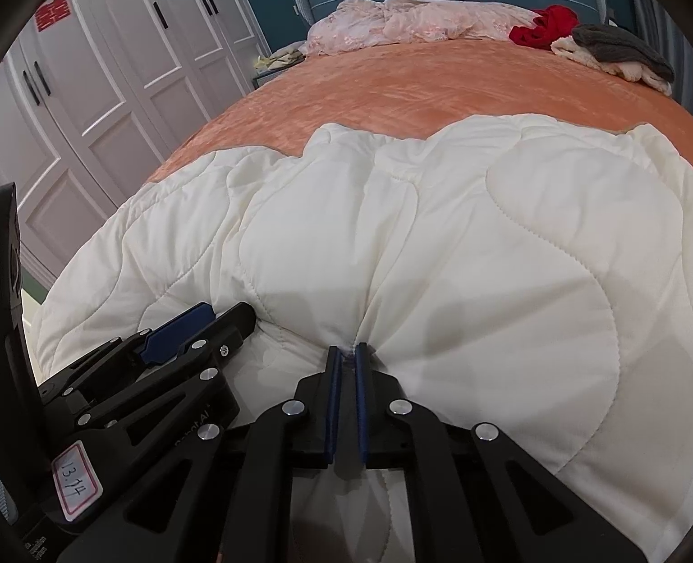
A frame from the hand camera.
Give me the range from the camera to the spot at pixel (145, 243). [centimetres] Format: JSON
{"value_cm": 17.3}
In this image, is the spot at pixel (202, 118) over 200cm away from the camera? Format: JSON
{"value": false}
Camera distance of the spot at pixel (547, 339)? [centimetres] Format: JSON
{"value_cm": 7.2}
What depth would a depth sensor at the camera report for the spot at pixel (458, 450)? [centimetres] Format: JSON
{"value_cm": 6.1}
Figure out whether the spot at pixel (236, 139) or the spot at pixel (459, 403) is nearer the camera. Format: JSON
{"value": "spot at pixel (459, 403)"}
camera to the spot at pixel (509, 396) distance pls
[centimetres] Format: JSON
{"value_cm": 7.6}
